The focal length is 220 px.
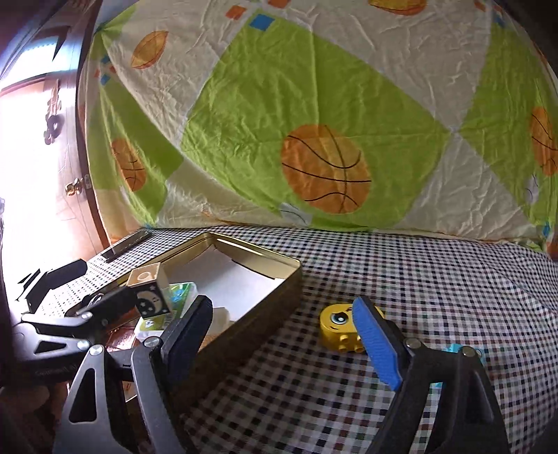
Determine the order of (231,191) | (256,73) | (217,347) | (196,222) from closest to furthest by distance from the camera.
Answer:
(217,347) < (256,73) < (231,191) < (196,222)

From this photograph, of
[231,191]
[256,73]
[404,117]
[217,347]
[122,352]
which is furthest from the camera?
[231,191]

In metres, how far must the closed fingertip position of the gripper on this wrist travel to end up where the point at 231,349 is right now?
0.081

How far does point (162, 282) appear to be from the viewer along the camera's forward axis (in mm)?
164

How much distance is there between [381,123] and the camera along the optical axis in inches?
10.89

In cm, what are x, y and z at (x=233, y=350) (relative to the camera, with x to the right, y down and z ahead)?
(-4.2, 9.5, 16.6)

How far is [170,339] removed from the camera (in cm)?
7.4

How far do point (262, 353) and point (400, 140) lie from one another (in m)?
0.355

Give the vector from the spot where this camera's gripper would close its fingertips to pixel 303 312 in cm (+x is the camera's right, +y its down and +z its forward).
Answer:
(2.4, 4.7, 11.0)

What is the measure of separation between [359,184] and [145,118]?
0.519m

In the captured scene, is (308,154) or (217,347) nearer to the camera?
(217,347)

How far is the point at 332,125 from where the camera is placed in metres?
0.302

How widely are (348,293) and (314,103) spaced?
0.291 metres

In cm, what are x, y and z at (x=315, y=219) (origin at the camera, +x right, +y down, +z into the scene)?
(6.4, -3.9, 40.6)

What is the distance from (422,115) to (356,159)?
0.481 feet

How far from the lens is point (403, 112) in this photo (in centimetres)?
25.6

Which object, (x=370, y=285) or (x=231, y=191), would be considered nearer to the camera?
(x=370, y=285)

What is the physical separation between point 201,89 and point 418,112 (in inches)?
15.48

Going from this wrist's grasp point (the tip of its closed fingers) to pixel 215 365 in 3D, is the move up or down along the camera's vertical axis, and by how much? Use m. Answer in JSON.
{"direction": "down", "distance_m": 0.068}

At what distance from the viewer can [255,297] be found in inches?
10.34

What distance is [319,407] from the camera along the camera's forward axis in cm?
13.3

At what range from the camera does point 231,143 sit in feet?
1.189

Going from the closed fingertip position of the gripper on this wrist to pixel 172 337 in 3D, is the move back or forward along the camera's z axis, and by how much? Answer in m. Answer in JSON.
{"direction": "back", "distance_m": 0.054}

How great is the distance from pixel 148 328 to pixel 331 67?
1.379 ft

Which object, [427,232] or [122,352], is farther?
[427,232]

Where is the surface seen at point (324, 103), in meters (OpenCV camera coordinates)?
(0.068, -0.218, 0.288)

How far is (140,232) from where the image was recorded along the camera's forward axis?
1.685 ft
